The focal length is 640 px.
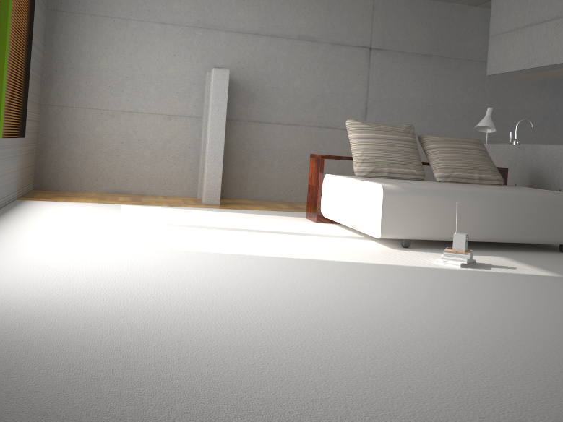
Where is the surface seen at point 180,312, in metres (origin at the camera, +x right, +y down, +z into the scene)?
(-0.45, 0.45, 2.92)

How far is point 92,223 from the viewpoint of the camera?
555cm

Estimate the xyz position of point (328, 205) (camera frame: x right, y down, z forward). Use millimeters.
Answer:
(473, -57, 6435)

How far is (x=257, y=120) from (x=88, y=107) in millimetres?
2249

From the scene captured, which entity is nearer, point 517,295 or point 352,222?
point 517,295

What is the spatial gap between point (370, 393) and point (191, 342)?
745 mm

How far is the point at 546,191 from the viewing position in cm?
624

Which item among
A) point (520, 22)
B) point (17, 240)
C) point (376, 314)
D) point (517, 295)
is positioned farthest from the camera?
point (520, 22)

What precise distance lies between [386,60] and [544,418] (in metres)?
7.81

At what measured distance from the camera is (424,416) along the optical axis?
1.95m

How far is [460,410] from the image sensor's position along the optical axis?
2014mm

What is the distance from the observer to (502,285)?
4013mm

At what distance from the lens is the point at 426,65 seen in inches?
370

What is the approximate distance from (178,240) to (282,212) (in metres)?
2.69

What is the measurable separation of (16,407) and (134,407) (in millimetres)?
314

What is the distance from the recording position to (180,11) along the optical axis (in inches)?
333

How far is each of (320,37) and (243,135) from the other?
1.79 m

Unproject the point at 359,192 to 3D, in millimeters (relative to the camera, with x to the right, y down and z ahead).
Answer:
(686, -163, 5601)

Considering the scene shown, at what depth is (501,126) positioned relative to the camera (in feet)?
32.1

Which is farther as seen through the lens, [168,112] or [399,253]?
[168,112]

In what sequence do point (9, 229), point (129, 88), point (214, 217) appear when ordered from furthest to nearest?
point (129, 88) > point (214, 217) > point (9, 229)

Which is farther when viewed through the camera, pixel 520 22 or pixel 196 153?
pixel 196 153

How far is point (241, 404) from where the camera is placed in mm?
1960
